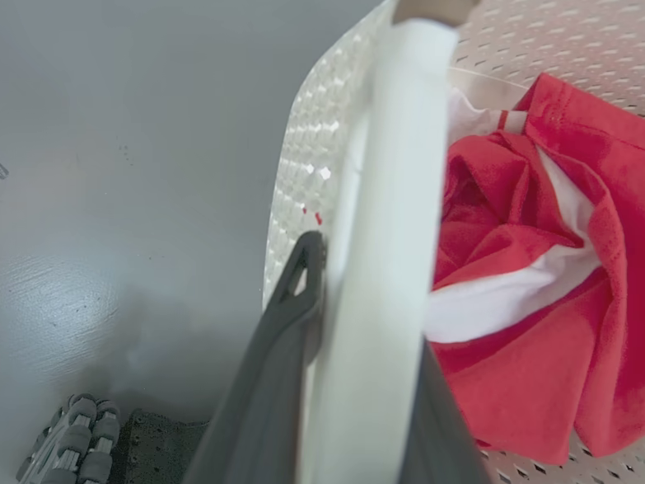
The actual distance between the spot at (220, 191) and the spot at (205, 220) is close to 32 millimeters.
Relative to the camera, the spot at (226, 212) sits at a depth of 397 millimeters.
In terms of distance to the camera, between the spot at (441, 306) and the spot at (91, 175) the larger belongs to the spot at (91, 175).
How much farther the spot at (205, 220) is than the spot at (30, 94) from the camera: 79 millimeters.
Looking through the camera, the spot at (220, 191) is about 389 millimeters away.
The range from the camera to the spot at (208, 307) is 418 millimeters.
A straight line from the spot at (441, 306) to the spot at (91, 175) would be 320 millimeters long.
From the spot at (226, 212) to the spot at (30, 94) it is 186 millimeters.
